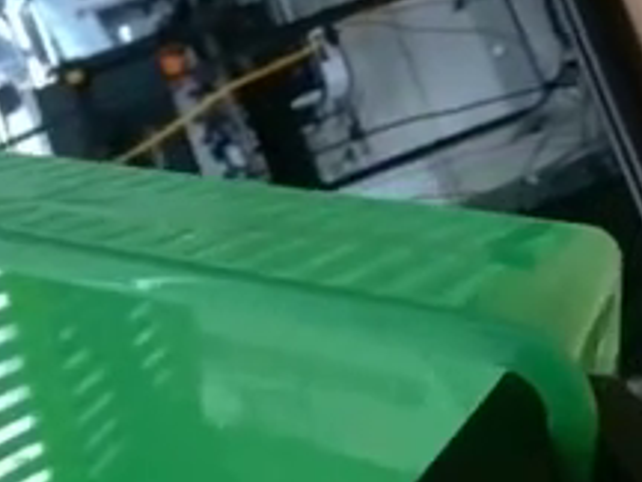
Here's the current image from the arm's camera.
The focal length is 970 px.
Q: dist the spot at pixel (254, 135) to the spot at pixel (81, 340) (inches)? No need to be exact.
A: 81 inches
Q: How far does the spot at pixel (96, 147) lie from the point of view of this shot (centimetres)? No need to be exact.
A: 217 centimetres
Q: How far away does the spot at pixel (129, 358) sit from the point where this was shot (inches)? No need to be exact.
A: 8 inches
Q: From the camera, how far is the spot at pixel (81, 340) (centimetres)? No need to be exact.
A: 20 centimetres
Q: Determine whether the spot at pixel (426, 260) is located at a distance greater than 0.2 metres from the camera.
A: No
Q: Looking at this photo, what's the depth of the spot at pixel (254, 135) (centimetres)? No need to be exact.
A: 224 centimetres
